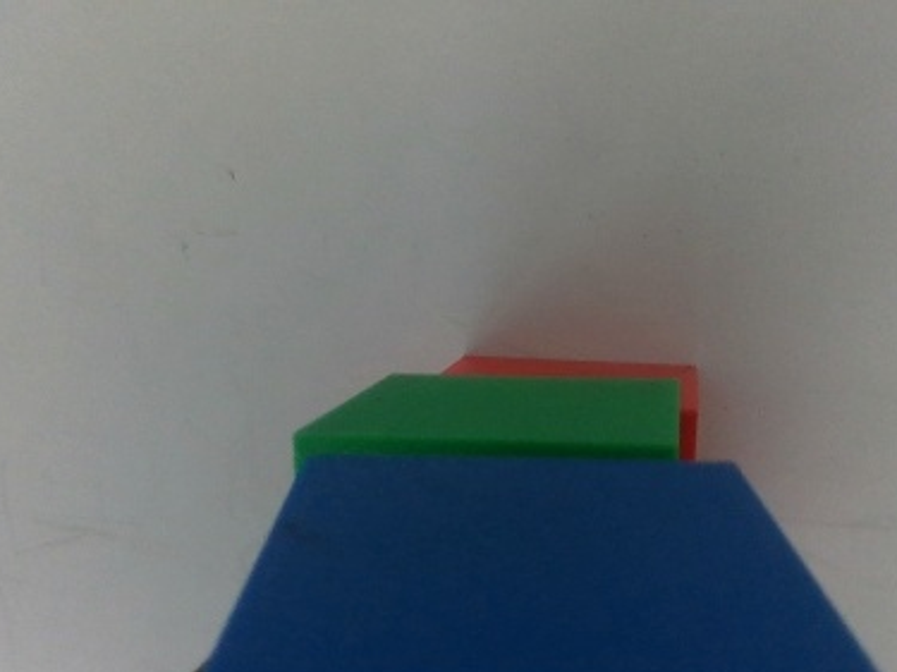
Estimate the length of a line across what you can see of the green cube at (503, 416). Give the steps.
Actual span: about 5.7 cm
Edges: (313, 421), (679, 412)
Span in the image = sqrt((679 - 313)^2 + (421 - 412)^2) = 366 px
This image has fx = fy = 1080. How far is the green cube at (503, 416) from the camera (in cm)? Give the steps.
Depth = focal length * actual span / span in the image = 1080 * 5.7 / 366 = 16.8 cm
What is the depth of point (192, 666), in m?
0.255
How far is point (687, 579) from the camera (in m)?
0.104
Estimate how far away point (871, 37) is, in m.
0.212
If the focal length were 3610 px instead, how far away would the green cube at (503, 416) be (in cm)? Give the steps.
Depth = focal length * actual span / span in the image = 3610 * 5.7 / 366 = 56.2 cm
